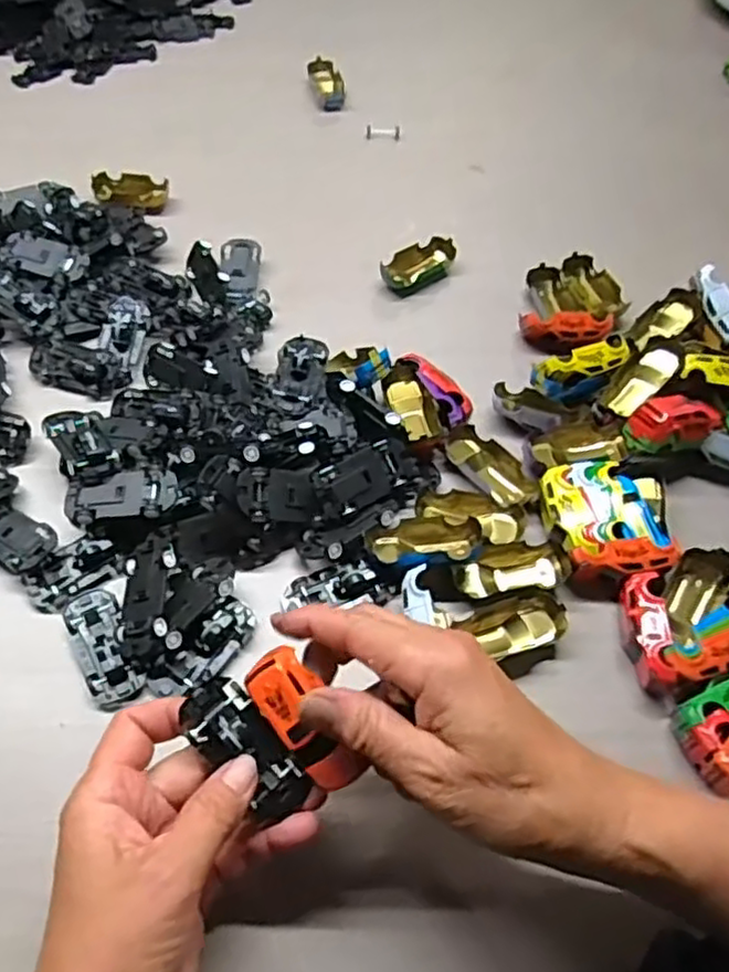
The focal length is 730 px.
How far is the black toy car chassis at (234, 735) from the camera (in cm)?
31.2
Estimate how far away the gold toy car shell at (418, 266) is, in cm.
57.3
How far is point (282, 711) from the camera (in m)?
0.301
